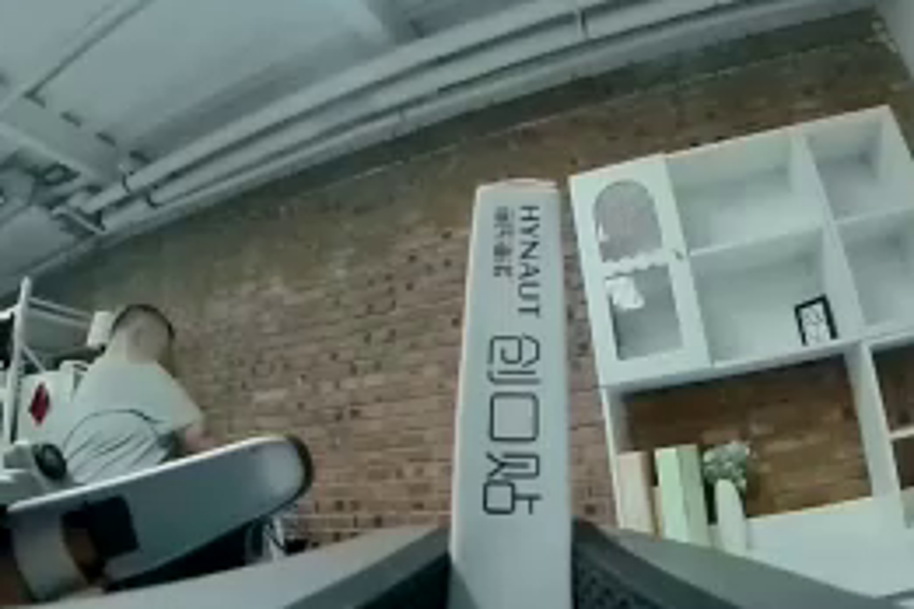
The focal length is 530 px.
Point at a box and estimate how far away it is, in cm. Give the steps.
Position in the image: (513, 449)
Endpoints: (449, 539), (569, 539)
Apparent size = 569 - 449 = 120 px
Actual size ≈ 2.3 cm
Depth = focal length × actual size / apparent size = 530 × 2.3 / 120 = 10.2 cm
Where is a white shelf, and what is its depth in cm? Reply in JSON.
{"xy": [786, 323], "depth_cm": 152.0}
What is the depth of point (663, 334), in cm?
139.6
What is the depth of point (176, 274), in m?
2.655
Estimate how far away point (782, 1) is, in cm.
172.8
